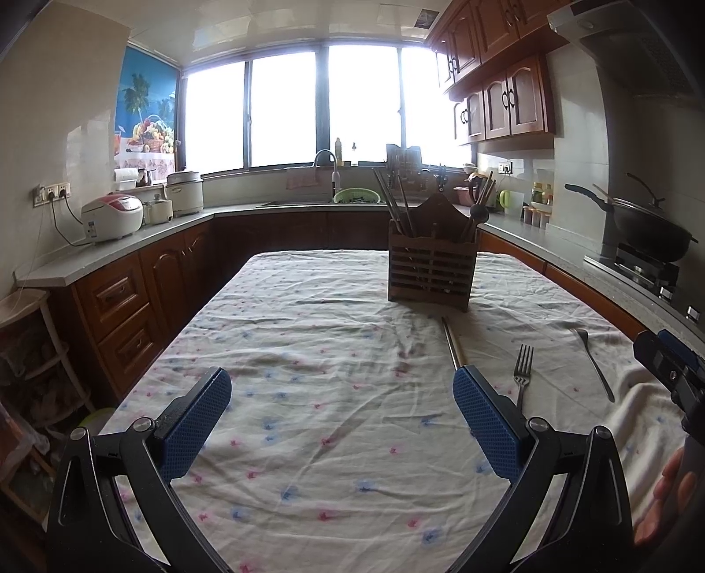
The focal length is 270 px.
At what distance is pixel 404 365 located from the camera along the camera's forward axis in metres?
0.301

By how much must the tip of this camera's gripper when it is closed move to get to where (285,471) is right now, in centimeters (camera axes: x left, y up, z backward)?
(4.2, -10.7, -4.5)

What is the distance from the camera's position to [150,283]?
970 mm

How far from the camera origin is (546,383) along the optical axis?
9.44 inches

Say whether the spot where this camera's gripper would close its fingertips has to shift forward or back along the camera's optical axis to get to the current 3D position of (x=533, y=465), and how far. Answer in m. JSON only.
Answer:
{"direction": "back", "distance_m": 0.087}

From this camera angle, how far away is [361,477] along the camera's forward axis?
0.172 meters

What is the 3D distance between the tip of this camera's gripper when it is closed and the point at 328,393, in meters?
0.150

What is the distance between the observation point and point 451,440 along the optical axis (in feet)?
0.648

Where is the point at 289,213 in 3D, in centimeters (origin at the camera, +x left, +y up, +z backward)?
(28.6, 43.4, -151.1)

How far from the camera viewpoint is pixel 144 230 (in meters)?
1.086

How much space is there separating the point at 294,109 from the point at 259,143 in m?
0.417

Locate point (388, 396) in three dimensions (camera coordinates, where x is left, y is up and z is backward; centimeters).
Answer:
(-5.0, -10.7, -25.7)

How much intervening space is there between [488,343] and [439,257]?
6.10 inches

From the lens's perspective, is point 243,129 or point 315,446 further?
point 243,129

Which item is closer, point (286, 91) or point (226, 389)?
point (226, 389)

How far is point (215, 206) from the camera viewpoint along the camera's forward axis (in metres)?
2.007

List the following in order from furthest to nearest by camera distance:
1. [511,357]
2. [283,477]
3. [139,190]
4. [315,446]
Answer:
[139,190] > [511,357] > [315,446] > [283,477]

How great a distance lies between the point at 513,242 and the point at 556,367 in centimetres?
69.1

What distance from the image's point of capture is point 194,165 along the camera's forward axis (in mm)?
2069

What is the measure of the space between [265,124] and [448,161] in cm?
160.3

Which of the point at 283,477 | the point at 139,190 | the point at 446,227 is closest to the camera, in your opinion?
the point at 283,477

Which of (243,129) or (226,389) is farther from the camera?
(243,129)

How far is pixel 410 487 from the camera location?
6.29 inches

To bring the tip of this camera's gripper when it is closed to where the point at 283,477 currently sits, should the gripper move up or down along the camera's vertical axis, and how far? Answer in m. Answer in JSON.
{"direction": "down", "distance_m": 0.110}

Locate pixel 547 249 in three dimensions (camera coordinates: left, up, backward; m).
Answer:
(-0.630, 0.120, -0.638)

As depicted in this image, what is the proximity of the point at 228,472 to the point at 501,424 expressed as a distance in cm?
20.2

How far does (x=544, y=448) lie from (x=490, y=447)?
0.078 ft
